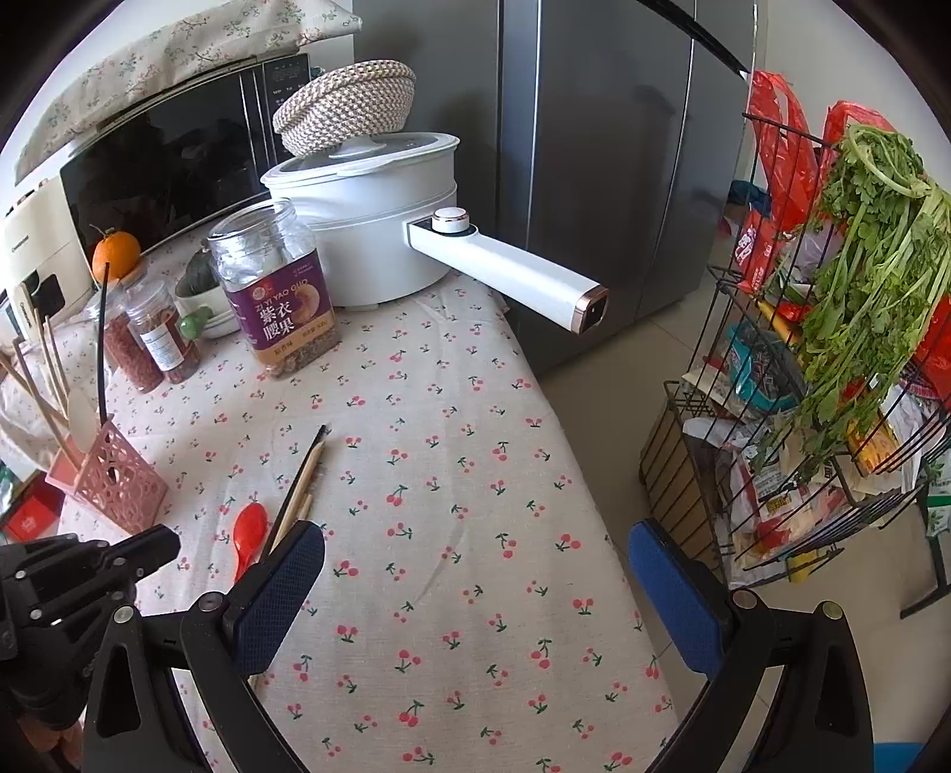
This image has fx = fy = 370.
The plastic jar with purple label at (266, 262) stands 0.16 m high.
